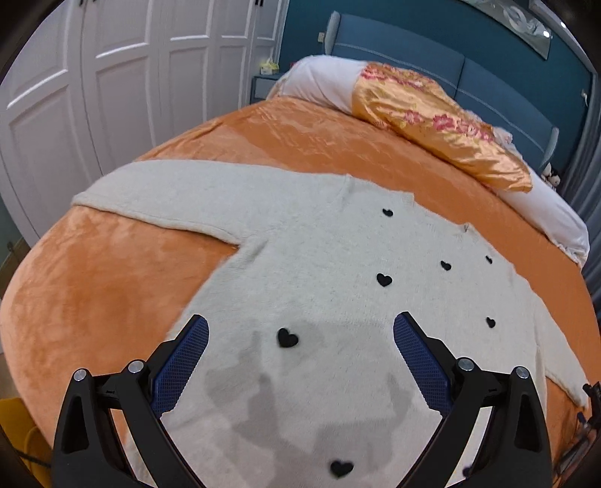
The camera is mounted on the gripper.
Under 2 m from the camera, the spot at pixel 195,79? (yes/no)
yes
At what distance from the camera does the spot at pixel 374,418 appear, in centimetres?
The spot at pixel 374,418 sits about 16.2 cm away.
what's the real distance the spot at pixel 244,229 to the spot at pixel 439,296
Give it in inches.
Best guess: 10.4 in.
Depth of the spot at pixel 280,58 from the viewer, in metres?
1.370 m from the camera.
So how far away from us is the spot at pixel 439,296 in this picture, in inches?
It's roughly 10.4 in from the lens.
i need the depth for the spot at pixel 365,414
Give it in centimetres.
Its depth is about 16.4 cm.
